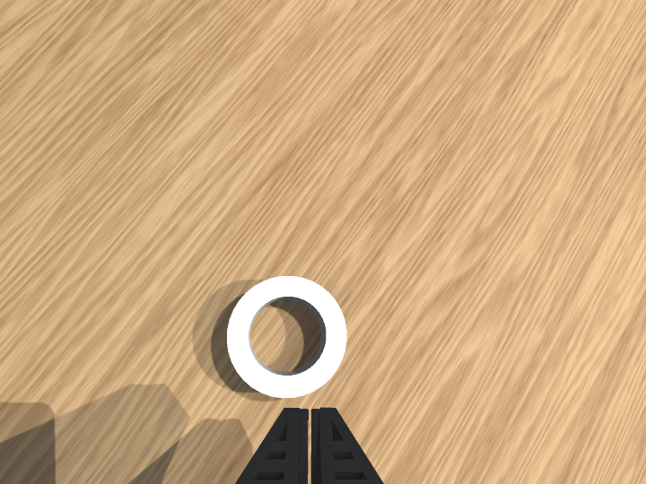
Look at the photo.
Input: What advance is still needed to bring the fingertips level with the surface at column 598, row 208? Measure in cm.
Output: About 12 centimetres, forward only.
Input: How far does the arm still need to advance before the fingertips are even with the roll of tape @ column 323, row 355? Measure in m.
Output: 0.05 metres along the approach axis.
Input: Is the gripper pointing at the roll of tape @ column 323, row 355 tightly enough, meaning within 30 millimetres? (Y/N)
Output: Y
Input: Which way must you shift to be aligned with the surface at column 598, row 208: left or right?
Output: It's right for the surface at column 598, row 208.
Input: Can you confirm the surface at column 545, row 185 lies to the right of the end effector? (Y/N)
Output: Y
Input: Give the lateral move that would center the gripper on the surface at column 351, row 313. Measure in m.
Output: 0.02 metres right, approximately.
